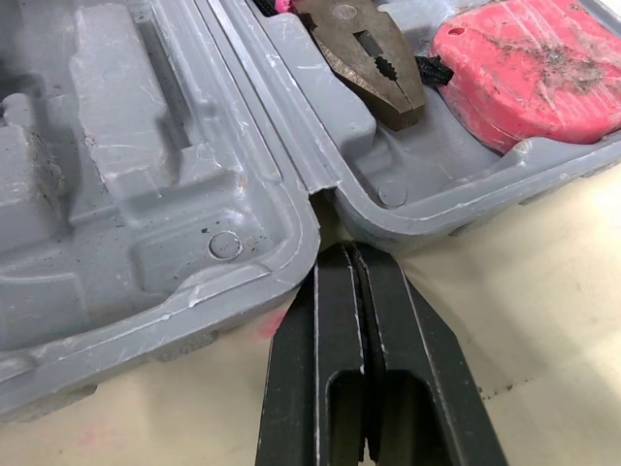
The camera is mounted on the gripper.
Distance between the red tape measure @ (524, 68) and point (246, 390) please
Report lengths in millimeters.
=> 112
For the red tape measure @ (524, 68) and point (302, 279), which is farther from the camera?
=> red tape measure @ (524, 68)
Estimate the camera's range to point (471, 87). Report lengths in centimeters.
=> 10.8
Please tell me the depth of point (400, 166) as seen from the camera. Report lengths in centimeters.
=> 10.9
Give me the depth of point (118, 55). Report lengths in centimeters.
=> 10.4
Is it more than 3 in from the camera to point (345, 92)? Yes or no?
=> yes
